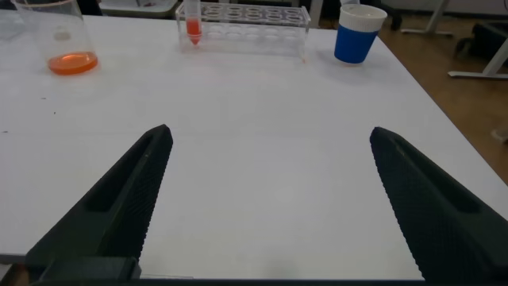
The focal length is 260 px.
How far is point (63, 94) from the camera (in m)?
0.379
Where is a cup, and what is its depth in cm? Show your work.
Location: (362, 18)
Edges: (337, 31), (375, 36)
Size in pixels = sqrt((375 - 337)^2 + (36 - 31)^2) = 38 px
Real size ≈ 6.7 cm
Distance from the camera = focal length * real size / size in pixels = 260 * 6.7 / 38 = 45.8 cm
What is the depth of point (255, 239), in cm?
23.6
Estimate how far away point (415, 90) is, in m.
0.437
